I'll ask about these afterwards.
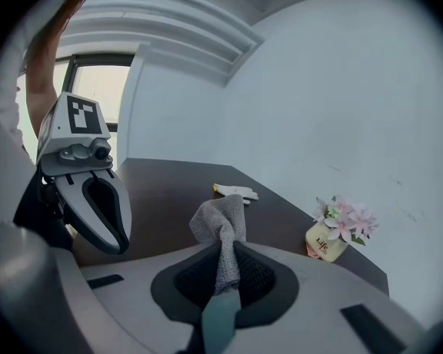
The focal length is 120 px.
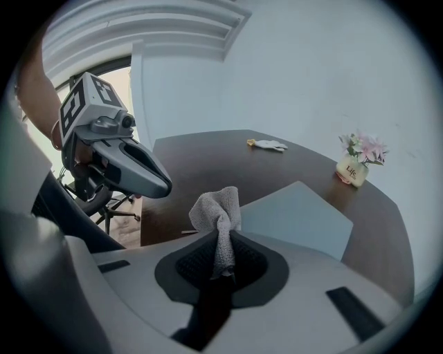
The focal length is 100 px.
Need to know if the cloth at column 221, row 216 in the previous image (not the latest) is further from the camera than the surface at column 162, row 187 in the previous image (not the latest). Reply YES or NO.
NO

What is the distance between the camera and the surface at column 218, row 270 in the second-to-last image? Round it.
About 8 cm from the camera.

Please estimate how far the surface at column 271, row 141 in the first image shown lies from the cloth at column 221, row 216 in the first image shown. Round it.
Roughly 72 cm in a straight line.

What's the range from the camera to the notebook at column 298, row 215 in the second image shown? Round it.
I'd say 14 cm.

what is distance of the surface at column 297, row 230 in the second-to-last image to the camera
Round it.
The camera is 34 cm from the surface at column 297, row 230 in the second-to-last image.

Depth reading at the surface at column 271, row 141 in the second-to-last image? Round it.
Roughly 71 cm from the viewpoint.

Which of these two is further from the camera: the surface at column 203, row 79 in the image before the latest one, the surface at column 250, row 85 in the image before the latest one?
The surface at column 203, row 79 in the image before the latest one is the more distant one.

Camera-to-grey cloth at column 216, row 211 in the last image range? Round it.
The camera is 12 cm from the grey cloth at column 216, row 211 in the last image.

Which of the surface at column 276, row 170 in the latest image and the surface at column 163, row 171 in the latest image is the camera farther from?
The more distant is the surface at column 276, row 170 in the latest image.

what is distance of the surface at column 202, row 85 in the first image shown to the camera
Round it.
Maybe 116 cm.

